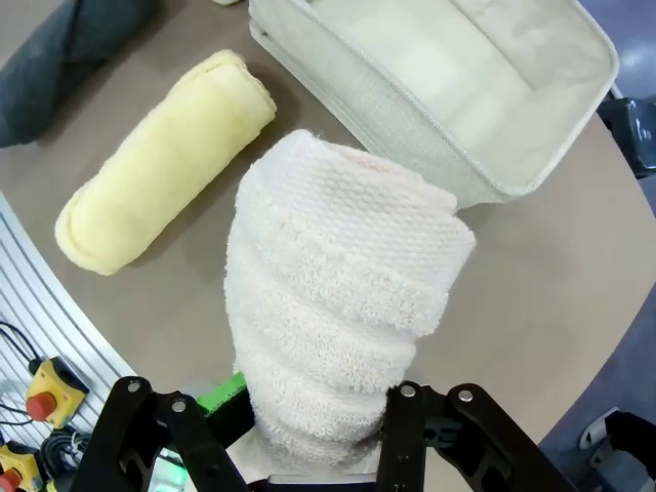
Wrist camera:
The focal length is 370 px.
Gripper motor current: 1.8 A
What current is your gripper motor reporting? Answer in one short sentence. The gripper motor current is 1.8 A.
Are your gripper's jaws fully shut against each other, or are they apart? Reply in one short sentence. The jaws are apart, with a white towel between them.
Let me know the depth of pixel x=485, y=403. 3.9 in.
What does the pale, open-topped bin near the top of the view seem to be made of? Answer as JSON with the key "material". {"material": "fabric"}
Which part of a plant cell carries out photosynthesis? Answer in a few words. The chloroplast
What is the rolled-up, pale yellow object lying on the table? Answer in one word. Towel
